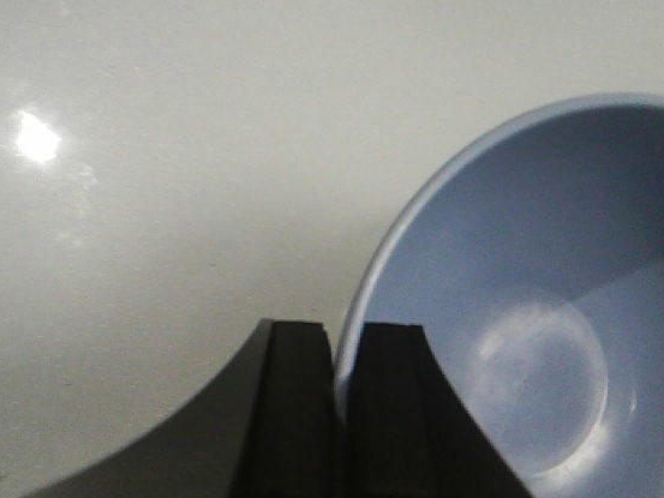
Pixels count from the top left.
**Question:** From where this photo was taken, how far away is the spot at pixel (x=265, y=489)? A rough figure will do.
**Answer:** 0.07 m

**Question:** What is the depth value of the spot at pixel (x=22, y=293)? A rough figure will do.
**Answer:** 0.26 m

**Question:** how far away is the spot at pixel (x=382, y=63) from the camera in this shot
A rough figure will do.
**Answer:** 0.31 m

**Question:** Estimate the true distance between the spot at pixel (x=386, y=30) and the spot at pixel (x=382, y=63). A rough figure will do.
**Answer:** 0.02 m

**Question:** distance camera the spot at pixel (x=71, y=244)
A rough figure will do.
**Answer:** 0.27 m

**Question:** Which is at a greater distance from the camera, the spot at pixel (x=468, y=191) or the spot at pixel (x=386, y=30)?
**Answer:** the spot at pixel (x=386, y=30)

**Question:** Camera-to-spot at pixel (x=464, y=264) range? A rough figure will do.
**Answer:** 0.15 m

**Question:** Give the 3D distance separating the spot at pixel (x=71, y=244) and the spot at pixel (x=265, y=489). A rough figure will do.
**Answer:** 0.23 m

